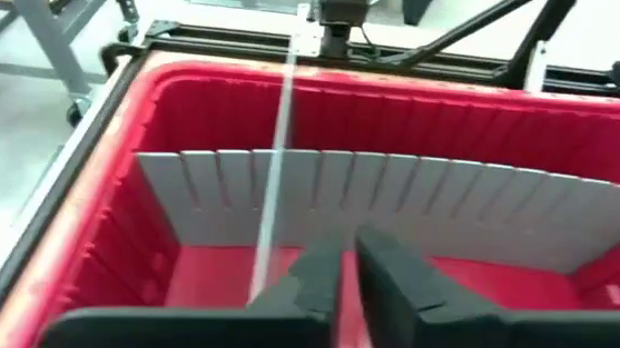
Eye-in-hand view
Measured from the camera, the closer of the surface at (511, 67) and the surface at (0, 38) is the surface at (511, 67).
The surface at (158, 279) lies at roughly 41 cm from the camera.
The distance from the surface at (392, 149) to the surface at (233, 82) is 20 cm.
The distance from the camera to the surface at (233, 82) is 39 cm.
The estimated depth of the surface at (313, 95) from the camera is 40 cm.
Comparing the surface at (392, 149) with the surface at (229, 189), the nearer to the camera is the surface at (229, 189).
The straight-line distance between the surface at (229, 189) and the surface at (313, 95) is 14 cm.
